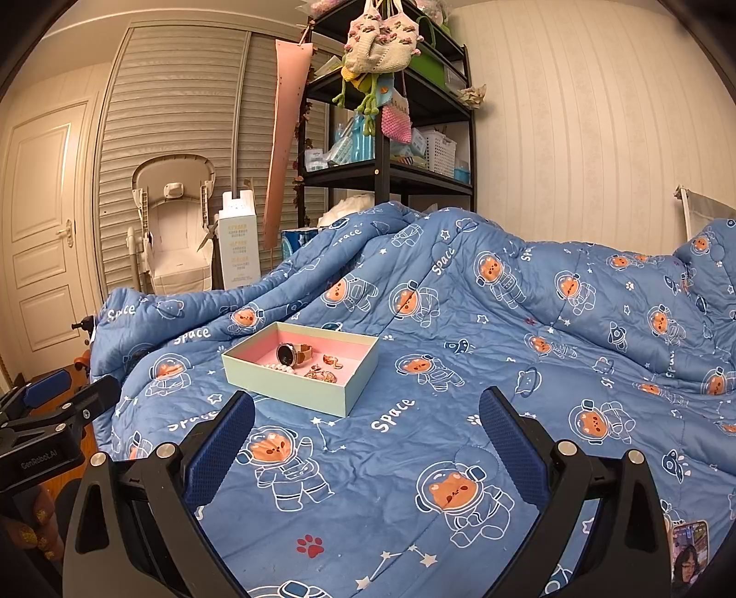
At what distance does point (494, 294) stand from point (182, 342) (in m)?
0.624

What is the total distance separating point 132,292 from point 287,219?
1399mm

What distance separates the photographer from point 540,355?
0.451 meters

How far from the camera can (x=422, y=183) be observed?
3.491 ft

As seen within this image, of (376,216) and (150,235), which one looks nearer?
(376,216)

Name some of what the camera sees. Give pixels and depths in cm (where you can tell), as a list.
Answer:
- phone (687, 549)
- blue space-print duvet (506, 345): 49.2 cm
- round watch (288, 354): 43.3 cm

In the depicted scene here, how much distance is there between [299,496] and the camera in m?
0.210

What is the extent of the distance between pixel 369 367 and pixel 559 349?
0.382 m

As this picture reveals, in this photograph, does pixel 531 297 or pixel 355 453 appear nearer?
pixel 355 453

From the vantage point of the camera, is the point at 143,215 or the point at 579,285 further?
the point at 143,215

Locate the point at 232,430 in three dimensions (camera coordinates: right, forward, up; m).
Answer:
(-0.047, 0.084, -0.042)

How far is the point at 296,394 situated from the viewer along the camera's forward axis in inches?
13.48

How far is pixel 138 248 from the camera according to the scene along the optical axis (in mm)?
1036

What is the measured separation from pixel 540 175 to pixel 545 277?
954mm

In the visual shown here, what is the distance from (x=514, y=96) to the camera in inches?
40.17

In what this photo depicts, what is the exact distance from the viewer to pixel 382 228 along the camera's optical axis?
0.691 metres

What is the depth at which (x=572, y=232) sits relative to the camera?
3.489 ft

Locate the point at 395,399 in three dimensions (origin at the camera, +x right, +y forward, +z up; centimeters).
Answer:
(3.7, 36.5, -12.0)
